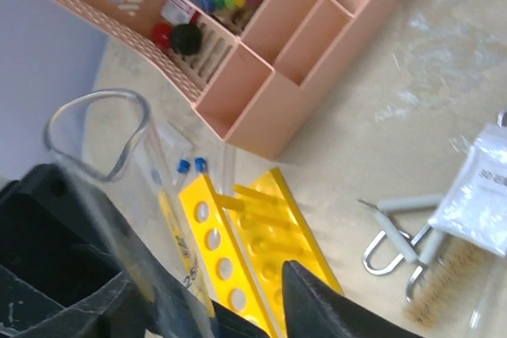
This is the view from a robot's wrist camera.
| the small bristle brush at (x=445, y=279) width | 3 centimetres |
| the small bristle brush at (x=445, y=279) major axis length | 8 centimetres |
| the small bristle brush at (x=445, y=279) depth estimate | 33 centimetres |
